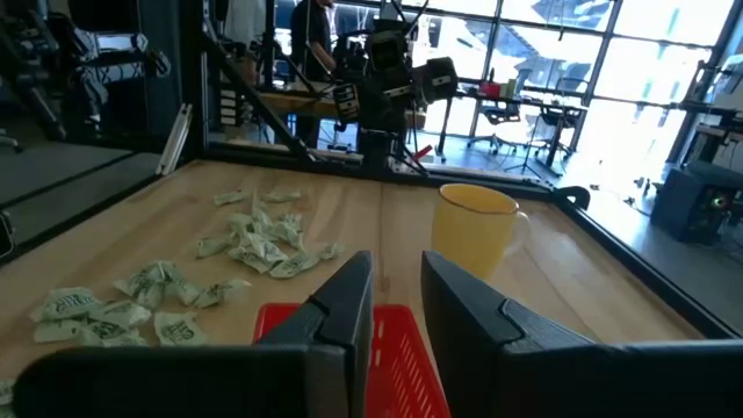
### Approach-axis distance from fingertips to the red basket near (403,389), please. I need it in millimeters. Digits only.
107

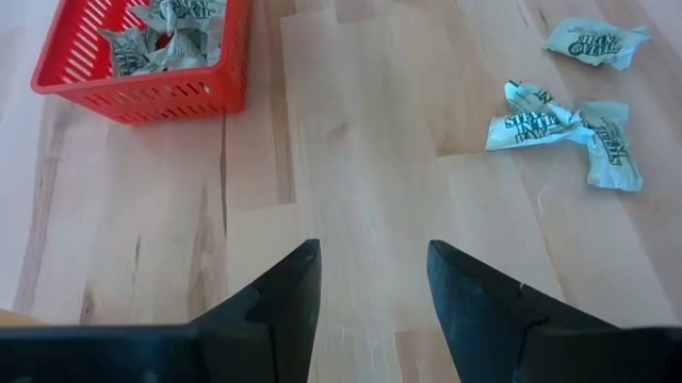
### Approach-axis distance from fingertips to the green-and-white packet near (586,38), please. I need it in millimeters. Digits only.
141

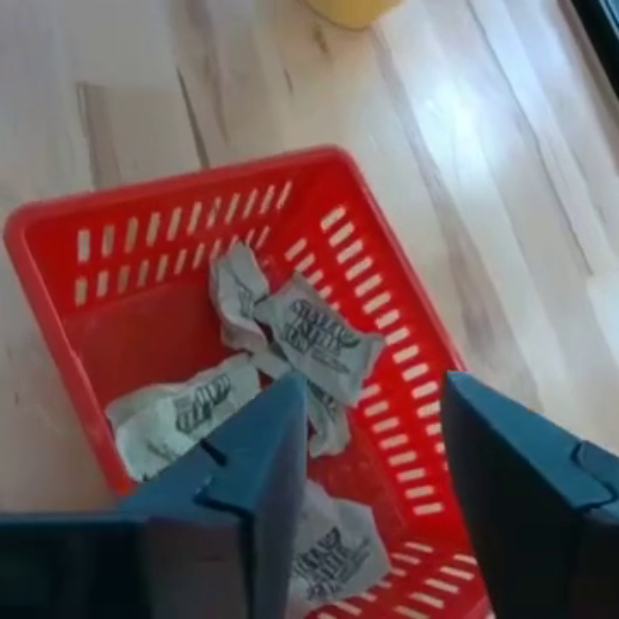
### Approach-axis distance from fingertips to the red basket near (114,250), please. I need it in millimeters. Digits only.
66

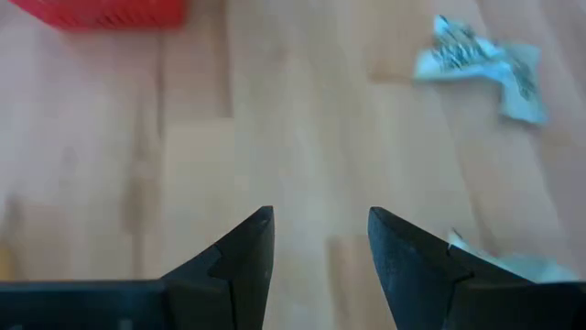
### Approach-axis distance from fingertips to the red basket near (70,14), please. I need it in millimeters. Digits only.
105

